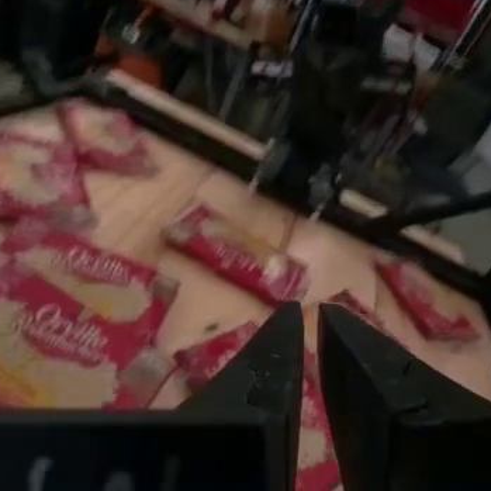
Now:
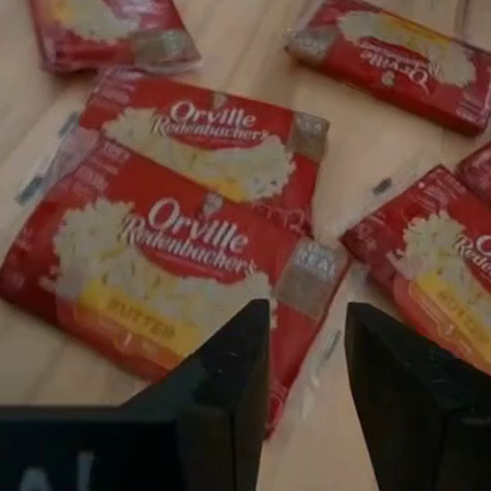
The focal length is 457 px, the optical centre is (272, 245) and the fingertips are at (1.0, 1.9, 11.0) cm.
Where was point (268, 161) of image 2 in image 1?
[132, 297]
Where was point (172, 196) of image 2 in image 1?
[56, 305]
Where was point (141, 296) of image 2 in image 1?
[17, 365]
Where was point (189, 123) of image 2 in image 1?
[80, 263]
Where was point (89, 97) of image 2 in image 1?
[8, 235]
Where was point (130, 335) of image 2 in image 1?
out of view
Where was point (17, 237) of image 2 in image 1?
out of view
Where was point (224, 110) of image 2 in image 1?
[107, 261]
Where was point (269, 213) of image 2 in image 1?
[126, 328]
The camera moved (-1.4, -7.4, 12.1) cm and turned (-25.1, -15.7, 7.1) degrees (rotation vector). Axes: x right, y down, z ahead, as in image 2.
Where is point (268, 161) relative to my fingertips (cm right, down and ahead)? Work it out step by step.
In image 1: (132, 297)
Lens distortion: small
Without the rotation = (132, 297) rotated by (25.1, 15.7, -7.1) degrees = (255, 102)
Shift in y = 102 - 161 = -59 px
Pixels from centre = 102 - 245 = -143 px
Depth = (focal length * move down - pixels from centre * move ahead) / shift = (457 * (-7.4) - (-143) * 12.1) / (-59) = (-3381.8 - (-1730.3)) / (-59) = -1651.5 / (-59) = 28.0 cm
Right of the camera = (x - centre x) * depth / focal length = (268 - 272) * 28.0 / 457 = -0.2 cm
Down from the camera = (y - centre y) * depth / focal length = (161 - 245) * 28.0 / 457 = -5.1 cm
Offset = (right, down, depth) - fingertips = (-0.2, -5.1, 28.0) - (1.0, 1.9, 11.0) = (-1.2, -7.0, 17.0) cm
Is that point where the fingertips would close? no
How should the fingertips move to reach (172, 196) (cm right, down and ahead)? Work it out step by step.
In image 1: (56, 305)
Lens distortion: small
Without the rotation = (56, 305) rotated by (25.1, 15.7, -7.1) degrees = (188, 121)
Shift in y = 121 - 196 = -75 px
Pixels from centre = 121 - 245 = -124 px
Depth = (focal length * move down - pixels from centre * move ahead) / shift = (457 * (-7.4) - (-124) * 12.1) / (-75) = (-3381.8 - (-1500.4)) / (-75) = -1881.4 / (-75) = 25.1 cm
Right of the camera = (x - centre x) * depth / focal length = (172 - 272) * 25.1 / 457 = -5.5 cm
Down from the camera = (y - centre y) * depth / focal length = (196 - 245) * 25.1 / 457 = -2.7 cm
Offset = (right, down, depth) - fingertips = (-5.5, -2.7, 25.1) - (1.0, 1.9, 11.0) = (-6.5, -4.6, 14.1) cm
Is that point where the fingertips would close? no
